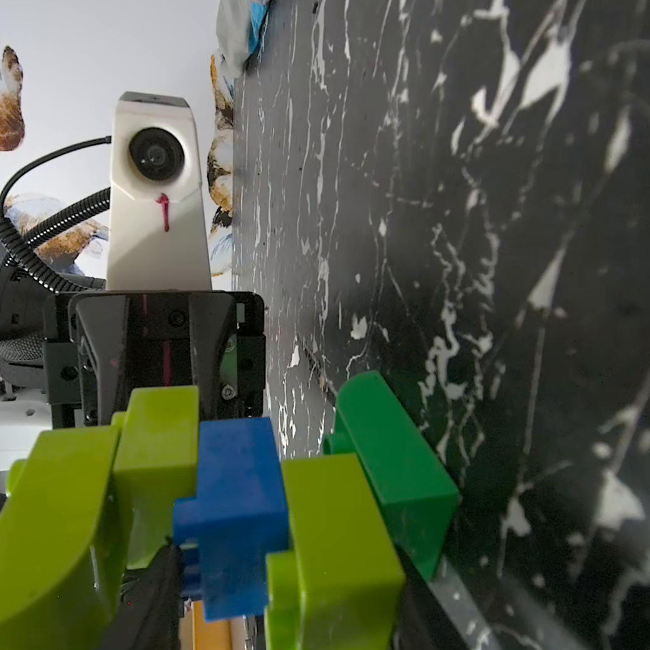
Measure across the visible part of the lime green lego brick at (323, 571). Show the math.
Real size ≈ 2.3 cm
Edges: (266, 571), (402, 571)
Apparent size = 402 - 266 = 136 px
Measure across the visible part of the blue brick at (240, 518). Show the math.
Real size ≈ 2.1 cm
Edges: (173, 524), (287, 515)
Apparent size = √((287 - 173)² + (524 - 515)²) = 114 px
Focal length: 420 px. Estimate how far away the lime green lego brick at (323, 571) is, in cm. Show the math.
Distance from the camera = focal length × real size / apparent size = 420 × 2.3 / 136 = 7.1 cm
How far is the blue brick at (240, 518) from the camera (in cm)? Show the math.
Distance from the camera = focal length × real size / apparent size = 420 × 2.1 / 114 = 7.7 cm
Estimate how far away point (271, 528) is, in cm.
7.7
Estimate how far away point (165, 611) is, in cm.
7.4
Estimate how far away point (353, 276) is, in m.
0.13
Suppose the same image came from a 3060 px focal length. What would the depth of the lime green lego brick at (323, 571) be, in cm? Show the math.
Distance from the camera = focal length × real size / apparent size = 3060 × 2.3 / 136 = 51.7 cm
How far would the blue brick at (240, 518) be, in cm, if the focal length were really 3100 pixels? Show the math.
Distance from the camera = focal length × real size / apparent size = 3100 × 2.1 / 114 = 57.1 cm
